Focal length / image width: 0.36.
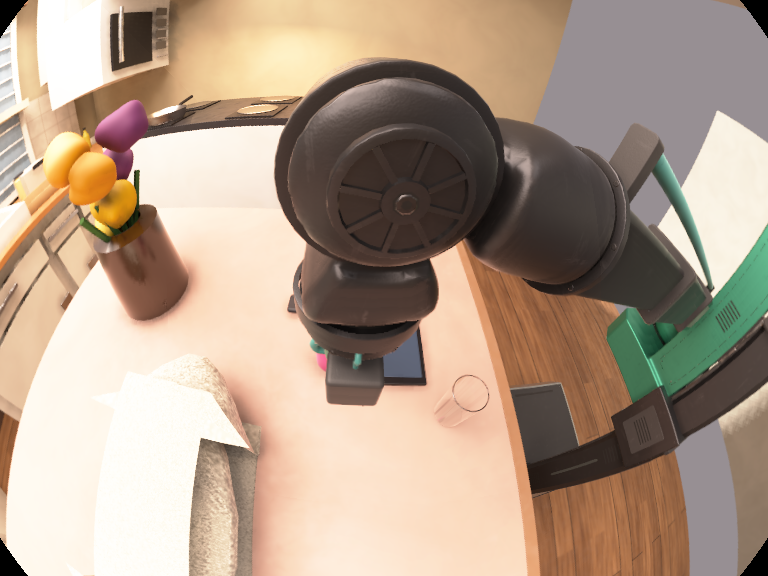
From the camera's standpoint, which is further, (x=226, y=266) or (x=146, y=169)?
(x=146, y=169)

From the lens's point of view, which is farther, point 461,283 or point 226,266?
point 461,283

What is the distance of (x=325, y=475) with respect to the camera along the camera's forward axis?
385 mm

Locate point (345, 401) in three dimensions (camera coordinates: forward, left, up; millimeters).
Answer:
(155, 23, -68)

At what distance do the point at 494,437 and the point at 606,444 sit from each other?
0.38 meters

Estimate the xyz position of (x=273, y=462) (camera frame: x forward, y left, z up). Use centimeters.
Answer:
(38.1, 18.9, -29.9)

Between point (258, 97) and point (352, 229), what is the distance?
6.806 feet

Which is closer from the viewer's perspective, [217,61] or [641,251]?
[641,251]

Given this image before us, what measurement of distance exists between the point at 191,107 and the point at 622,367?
94.66 inches

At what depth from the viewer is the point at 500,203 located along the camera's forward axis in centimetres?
8.2

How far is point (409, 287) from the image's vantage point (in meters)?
0.10

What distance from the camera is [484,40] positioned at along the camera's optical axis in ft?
4.08

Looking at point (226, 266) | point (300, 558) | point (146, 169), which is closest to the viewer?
point (300, 558)

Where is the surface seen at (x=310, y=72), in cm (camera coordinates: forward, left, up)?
(142.1, 49.6, 145.4)

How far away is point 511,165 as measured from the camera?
7.6cm

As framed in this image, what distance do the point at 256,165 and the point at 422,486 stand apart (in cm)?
145.7

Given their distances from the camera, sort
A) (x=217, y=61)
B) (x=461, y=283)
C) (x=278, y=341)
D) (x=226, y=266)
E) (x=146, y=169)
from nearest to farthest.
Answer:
(x=278, y=341), (x=226, y=266), (x=461, y=283), (x=146, y=169), (x=217, y=61)

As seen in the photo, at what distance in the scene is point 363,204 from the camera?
0.07m

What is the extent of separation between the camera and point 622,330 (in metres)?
0.51

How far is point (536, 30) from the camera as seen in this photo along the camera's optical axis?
111.5cm

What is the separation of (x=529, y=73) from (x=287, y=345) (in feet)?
7.44

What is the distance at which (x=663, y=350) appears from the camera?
1.249 ft
